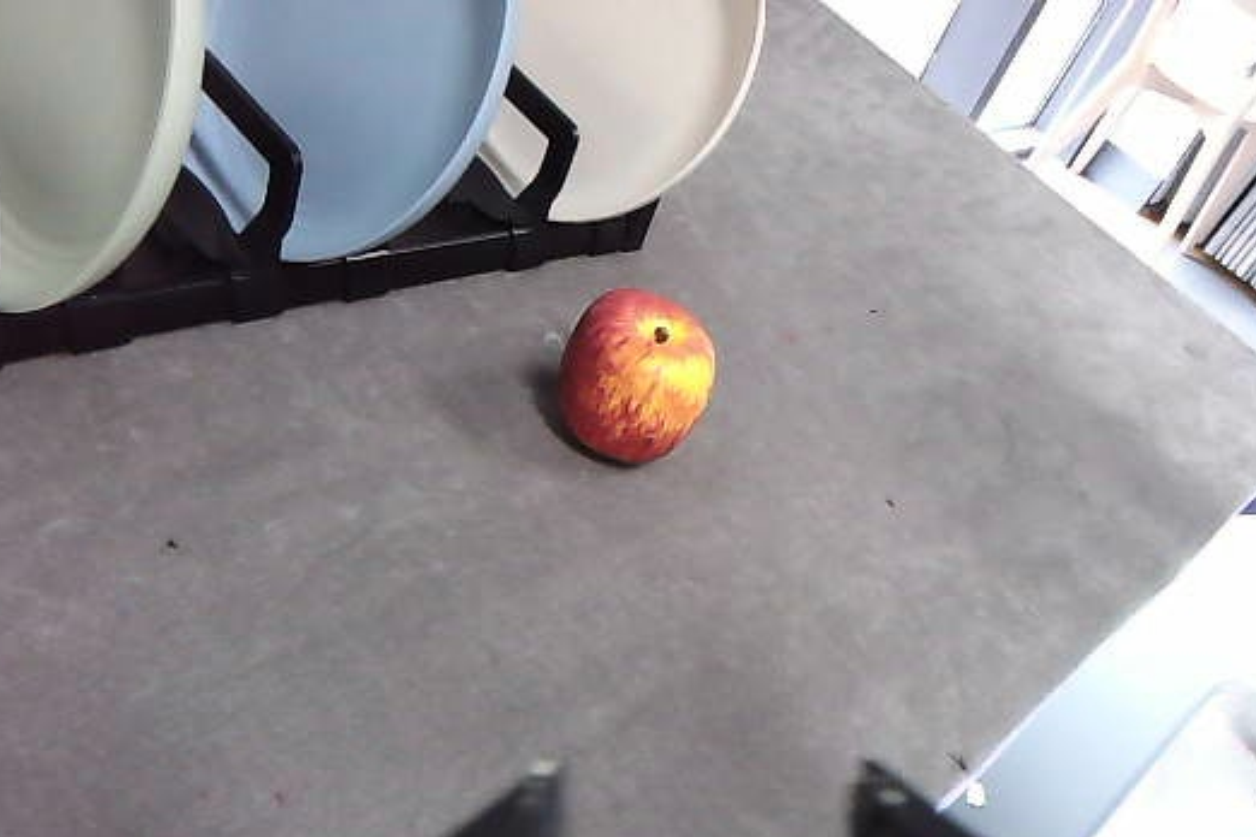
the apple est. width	0.069 metres.
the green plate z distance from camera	0.417 metres.
